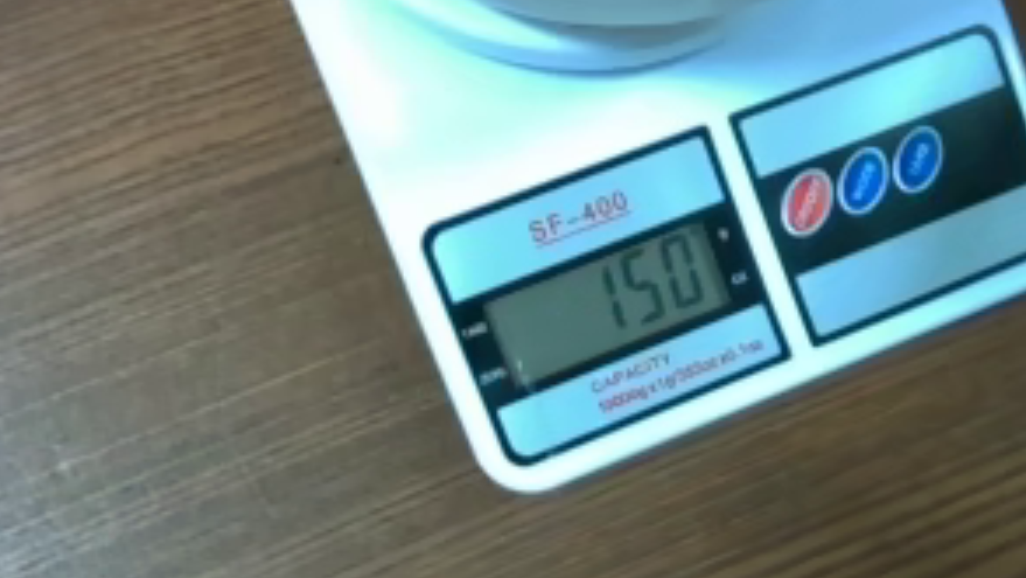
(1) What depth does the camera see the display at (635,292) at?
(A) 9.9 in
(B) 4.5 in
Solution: A
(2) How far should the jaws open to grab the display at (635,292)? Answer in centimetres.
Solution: 2.0 cm
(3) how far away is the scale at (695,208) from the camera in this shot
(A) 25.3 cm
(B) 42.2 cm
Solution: A
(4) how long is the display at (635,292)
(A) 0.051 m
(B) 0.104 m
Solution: A
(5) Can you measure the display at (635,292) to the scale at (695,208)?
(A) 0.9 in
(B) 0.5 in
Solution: A
